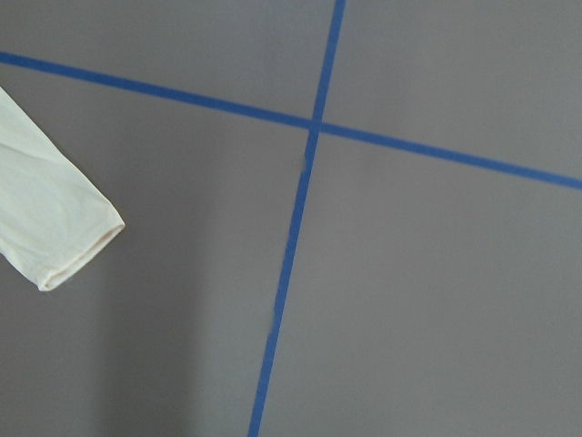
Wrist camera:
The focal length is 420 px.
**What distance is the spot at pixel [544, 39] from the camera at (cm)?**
41.9cm.

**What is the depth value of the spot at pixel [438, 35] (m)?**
0.412m.

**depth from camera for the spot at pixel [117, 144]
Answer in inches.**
15.4in.

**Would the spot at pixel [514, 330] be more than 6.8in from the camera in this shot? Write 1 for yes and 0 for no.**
1

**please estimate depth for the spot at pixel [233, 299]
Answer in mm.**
401mm.

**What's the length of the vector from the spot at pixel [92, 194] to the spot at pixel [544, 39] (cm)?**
46.4cm.

